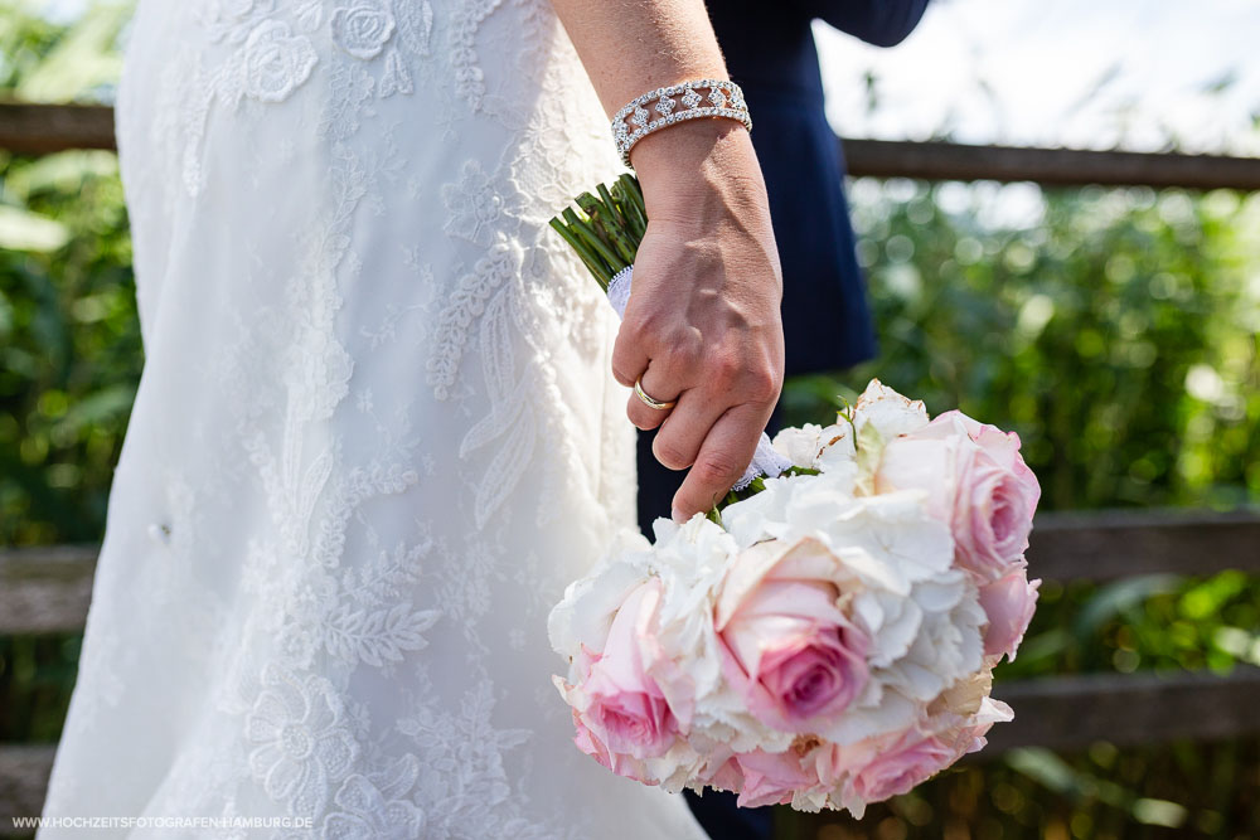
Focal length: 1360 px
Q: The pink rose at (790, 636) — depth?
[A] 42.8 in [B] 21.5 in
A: B
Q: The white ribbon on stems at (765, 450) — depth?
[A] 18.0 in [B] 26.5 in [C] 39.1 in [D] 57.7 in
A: B
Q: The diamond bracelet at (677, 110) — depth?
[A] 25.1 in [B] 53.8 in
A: A
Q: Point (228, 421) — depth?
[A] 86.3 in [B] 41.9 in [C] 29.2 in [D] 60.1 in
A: C
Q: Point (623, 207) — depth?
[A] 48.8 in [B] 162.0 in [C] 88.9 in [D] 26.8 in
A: D
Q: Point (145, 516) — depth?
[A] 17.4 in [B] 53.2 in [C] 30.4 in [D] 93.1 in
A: C
